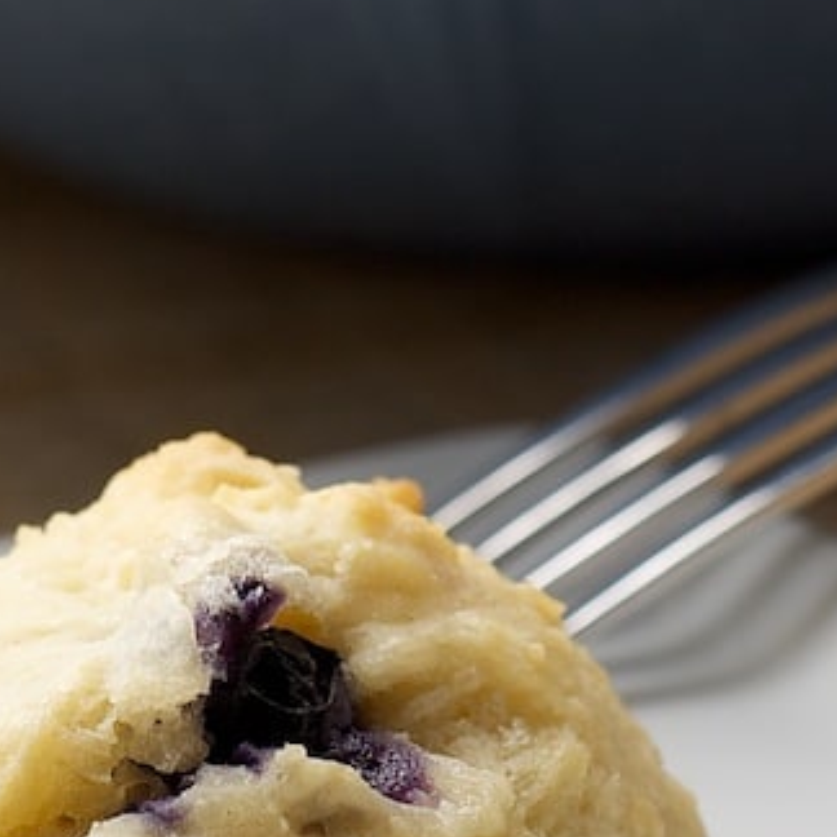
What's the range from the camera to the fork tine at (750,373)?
about 0.316 metres
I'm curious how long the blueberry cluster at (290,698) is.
about 0.015 metres
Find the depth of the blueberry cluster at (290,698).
about 0.246 metres
